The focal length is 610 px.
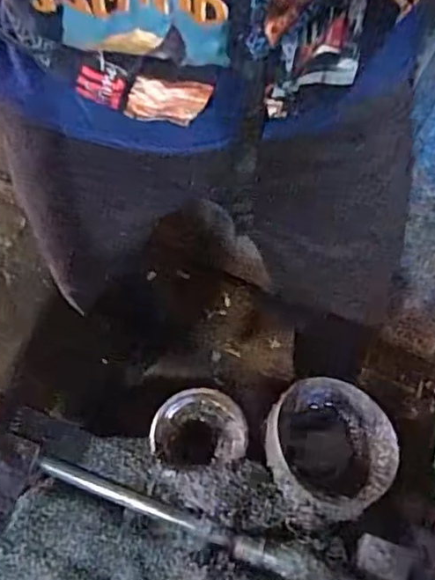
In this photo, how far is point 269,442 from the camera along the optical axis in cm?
51.9

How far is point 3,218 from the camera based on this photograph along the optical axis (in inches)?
54.36

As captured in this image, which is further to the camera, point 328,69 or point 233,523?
point 328,69

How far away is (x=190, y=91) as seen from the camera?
19.74 inches

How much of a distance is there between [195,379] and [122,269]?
274mm

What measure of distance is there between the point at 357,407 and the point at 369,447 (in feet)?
0.127

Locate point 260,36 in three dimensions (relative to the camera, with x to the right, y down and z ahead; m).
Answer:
(0.025, -0.153, 0.394)

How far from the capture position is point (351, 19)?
1.618ft

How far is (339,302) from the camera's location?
69.0 cm

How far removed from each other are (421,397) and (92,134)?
97.9 cm

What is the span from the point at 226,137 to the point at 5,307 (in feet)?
2.966

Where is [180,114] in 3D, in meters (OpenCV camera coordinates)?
(-0.032, -0.145, 0.530)

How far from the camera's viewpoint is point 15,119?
1.953 ft

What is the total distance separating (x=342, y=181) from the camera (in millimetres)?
610

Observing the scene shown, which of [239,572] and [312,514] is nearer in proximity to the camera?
[312,514]

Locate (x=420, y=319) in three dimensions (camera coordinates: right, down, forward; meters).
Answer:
(0.389, 0.060, 1.204)

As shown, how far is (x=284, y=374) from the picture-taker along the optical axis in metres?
1.294

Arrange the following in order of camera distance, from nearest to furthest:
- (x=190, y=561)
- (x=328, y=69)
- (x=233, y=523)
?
(x=233, y=523)
(x=328, y=69)
(x=190, y=561)

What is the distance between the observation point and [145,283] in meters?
1.286

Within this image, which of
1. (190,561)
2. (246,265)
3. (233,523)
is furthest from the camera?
(246,265)

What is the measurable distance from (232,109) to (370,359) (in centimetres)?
87.8

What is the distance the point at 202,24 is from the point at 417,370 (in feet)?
3.523

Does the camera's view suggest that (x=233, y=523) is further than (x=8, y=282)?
No
